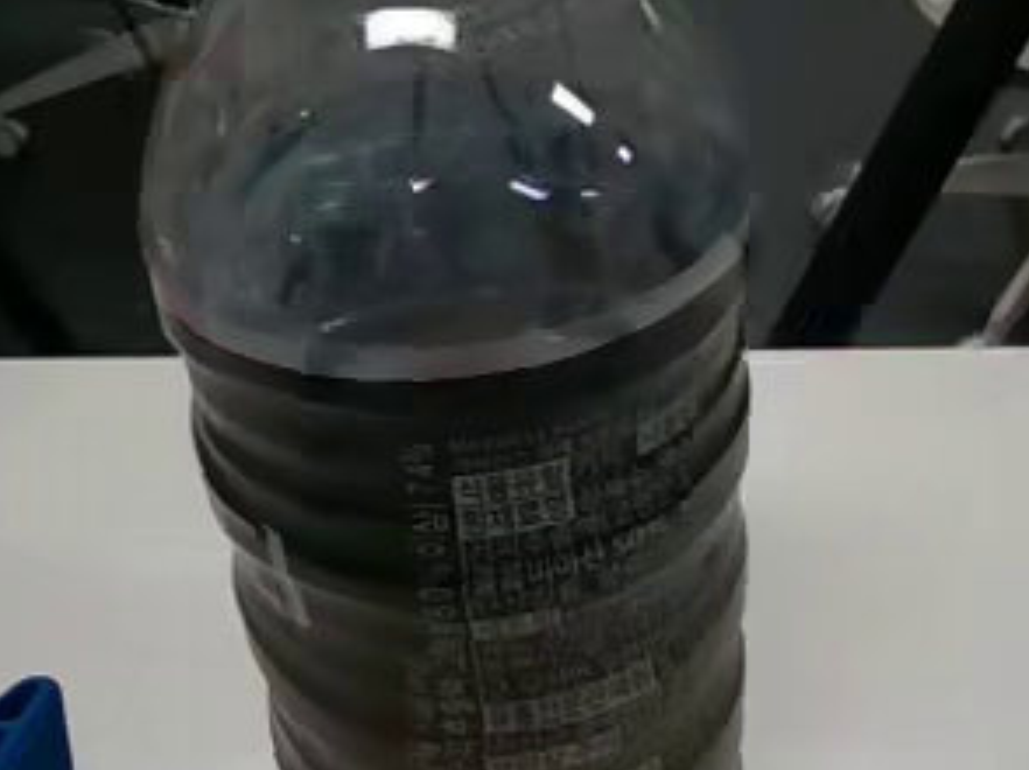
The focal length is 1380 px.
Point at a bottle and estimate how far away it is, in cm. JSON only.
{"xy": [449, 260], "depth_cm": 12.7}
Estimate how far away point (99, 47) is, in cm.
250.8
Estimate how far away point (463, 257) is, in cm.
12.7
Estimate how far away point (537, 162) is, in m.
0.128
